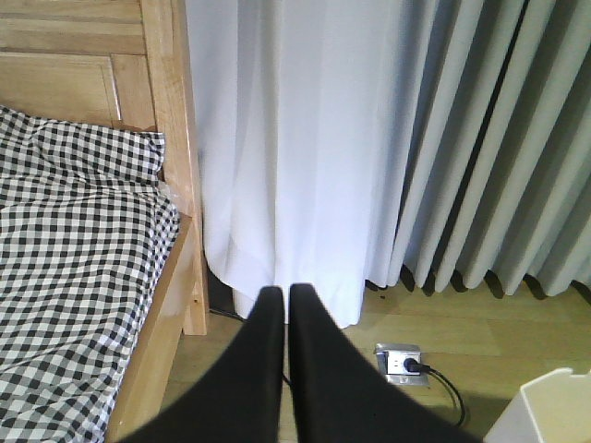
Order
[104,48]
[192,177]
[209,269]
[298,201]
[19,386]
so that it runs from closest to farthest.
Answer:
[19,386]
[104,48]
[192,177]
[298,201]
[209,269]

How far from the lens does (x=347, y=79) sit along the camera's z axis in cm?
94.7

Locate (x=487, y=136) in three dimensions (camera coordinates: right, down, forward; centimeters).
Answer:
(48.1, -15.6, 109.7)

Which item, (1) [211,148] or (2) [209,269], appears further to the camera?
(2) [209,269]

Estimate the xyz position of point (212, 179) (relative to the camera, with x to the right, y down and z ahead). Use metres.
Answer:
(-0.168, -0.051, 1.060)

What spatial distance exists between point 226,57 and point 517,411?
815 mm

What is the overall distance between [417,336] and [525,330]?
32.2 centimetres

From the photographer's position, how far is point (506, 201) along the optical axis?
4.036ft

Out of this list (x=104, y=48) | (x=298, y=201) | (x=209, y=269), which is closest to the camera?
(x=104, y=48)

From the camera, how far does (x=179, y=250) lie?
0.925 meters

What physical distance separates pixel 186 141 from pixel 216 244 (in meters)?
0.291

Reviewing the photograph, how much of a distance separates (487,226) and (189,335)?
2.878 ft

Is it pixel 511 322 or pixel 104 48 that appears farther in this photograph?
pixel 511 322

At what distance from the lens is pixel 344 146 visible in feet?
3.330

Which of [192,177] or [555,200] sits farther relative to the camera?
[555,200]

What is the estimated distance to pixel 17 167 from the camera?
2.686ft

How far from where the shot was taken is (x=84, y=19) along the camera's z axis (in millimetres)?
804

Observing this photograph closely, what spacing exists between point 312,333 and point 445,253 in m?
1.311

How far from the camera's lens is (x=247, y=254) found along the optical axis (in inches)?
43.61

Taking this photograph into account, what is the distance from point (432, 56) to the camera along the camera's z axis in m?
1.034

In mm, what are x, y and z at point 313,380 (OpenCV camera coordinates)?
(5, 29, 75)

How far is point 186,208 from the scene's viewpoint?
1.009 meters

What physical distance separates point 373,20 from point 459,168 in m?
0.471
